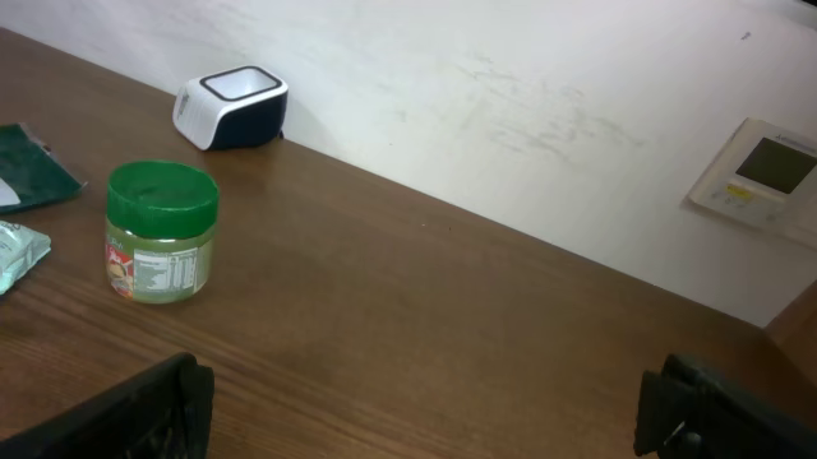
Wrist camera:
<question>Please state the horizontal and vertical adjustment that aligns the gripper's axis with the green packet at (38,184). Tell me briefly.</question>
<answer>It's 12.3 inches to the left and 1.5 inches down.</answer>
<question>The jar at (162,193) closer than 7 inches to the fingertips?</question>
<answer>no</answer>
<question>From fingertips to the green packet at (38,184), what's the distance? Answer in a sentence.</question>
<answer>The distance separating the green packet at (38,184) from the fingertips is 16.0 inches.</answer>
